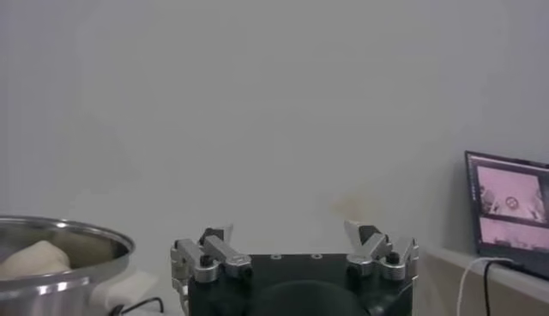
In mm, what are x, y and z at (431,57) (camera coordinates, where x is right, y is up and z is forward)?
(425, 288, 768)

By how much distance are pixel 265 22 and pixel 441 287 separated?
813 millimetres

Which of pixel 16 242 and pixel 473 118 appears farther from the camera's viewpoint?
pixel 473 118

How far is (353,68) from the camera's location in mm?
752

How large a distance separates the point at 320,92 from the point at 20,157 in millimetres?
791

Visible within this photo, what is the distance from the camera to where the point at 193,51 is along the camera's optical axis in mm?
748

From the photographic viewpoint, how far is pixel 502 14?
2.606 feet

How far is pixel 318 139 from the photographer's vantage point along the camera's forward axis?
735 millimetres

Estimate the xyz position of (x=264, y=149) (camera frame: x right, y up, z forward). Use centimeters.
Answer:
(-3.2, 3.5, 74.3)

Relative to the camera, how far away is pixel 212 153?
2.447ft

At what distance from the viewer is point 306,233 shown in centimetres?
71.4

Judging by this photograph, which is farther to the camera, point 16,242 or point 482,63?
point 482,63

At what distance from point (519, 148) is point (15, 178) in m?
1.34

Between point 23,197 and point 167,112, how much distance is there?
418 mm

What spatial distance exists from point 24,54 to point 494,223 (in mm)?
1257

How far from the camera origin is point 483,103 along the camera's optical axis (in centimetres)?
77.1

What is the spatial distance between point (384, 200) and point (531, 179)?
38.1 cm

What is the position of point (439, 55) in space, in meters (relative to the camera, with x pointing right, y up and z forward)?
(0.448, 0.296, 0.770)

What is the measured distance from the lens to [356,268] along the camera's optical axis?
0.15m

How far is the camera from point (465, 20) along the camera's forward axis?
78.3 centimetres

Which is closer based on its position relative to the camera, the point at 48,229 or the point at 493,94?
the point at 48,229
